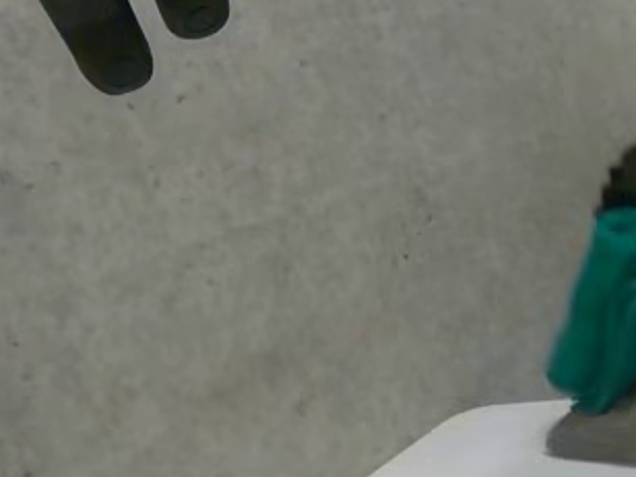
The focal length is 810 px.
- camera-nearest of the spot at pixel <389, 288> and the teal cloth at <626, 300>: the teal cloth at <626, 300>
- camera-nearest of the spot at pixel <250, 281> and the spot at pixel <459, 174>: the spot at pixel <250, 281>
- camera-nearest of the spot at pixel <236, 71> and the spot at pixel <36, 38>: the spot at pixel <36, 38>
- the spot at pixel <50, 205> range from camera: 731 millimetres
- the spot at pixel <166, 186> z distance from camera: 808 millimetres
- direct distance the spot at pixel <166, 186>–the teal cloth at <626, 300>: 443 millimetres
